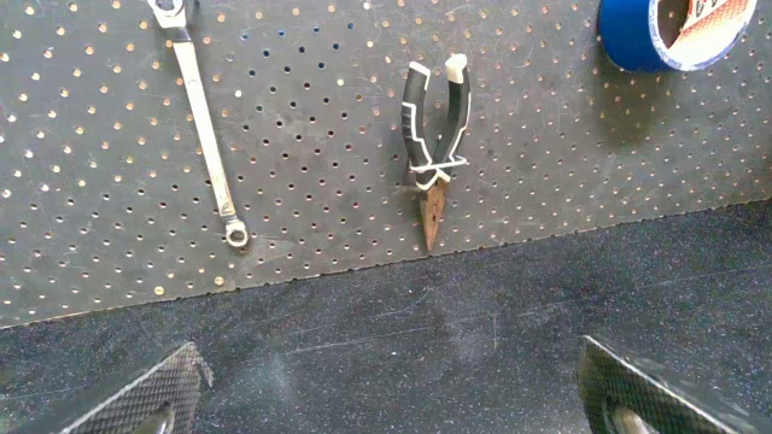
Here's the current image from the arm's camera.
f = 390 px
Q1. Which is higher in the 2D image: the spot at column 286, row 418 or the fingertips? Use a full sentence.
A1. The fingertips are higher in the 2D image.

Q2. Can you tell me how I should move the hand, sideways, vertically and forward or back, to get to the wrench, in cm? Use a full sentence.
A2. The fingertips will meet the wrench after a gripper-frame move of 14.6 centimetres left, 7.5 centimetres up and 19.9 centimetres forward.

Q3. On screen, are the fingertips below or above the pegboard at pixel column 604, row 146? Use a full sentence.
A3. The fingertips appear below the pegboard at pixel column 604, row 146 in the frame.

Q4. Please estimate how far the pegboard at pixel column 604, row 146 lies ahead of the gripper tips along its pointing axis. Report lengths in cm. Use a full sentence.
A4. Looking down the gripper's axis, the fingertips are behind the pegboard by 29.8 centimetres.

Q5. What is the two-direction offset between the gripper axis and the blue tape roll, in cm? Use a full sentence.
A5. The gripper is lined up with the blue tape roll once it moves 18.3 centimetres right and 5.5 centimetres up.

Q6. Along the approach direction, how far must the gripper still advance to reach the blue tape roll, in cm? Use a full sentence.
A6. To be level with the blue tape roll, the gripper must still advance 26.3 centimetres.

